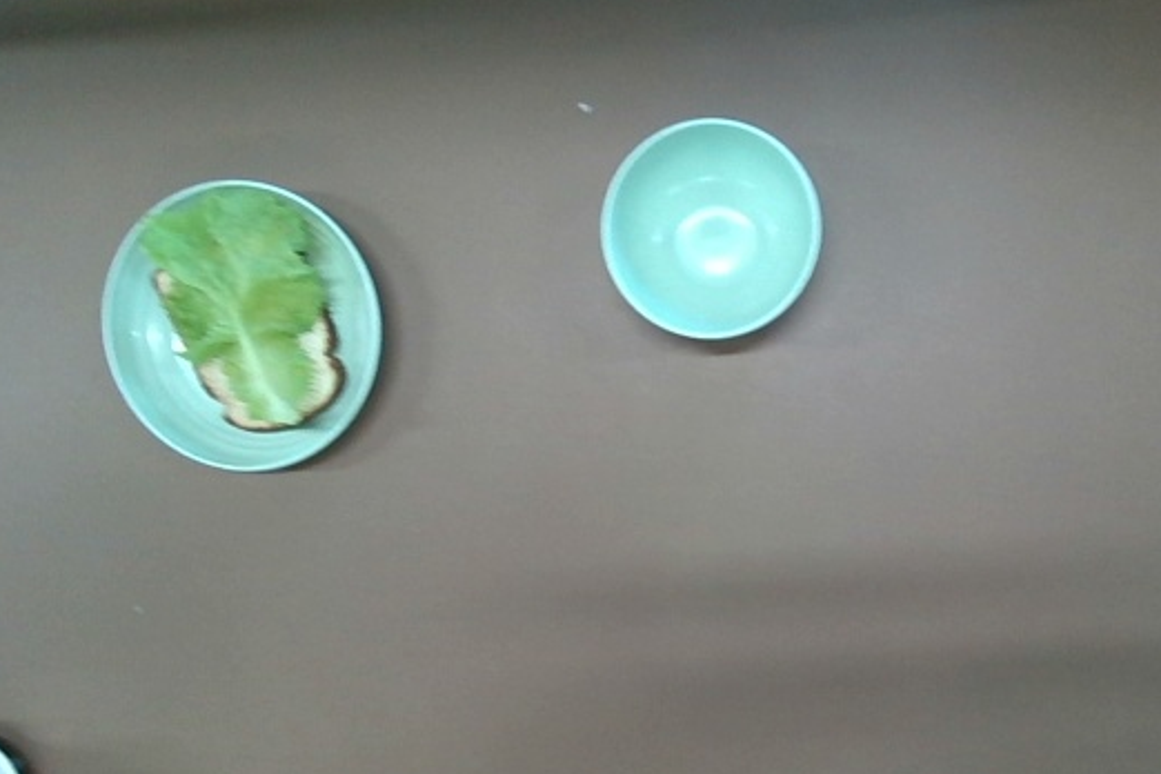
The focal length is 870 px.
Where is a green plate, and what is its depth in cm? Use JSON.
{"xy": [159, 383], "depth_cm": 61.2}
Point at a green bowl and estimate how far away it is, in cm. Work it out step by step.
Location: (712, 221)
Edges: (633, 151), (788, 305)
Apparent span = √((788 − 633)² + (305 − 151)²) = 218 px
True span ≈ 13.6 cm
Distance from the camera = focal length × true span / apparent span = 870 × 13.6 / 218 = 54.3 cm
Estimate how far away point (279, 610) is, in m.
0.64
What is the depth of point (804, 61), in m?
0.57
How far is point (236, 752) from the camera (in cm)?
64.8
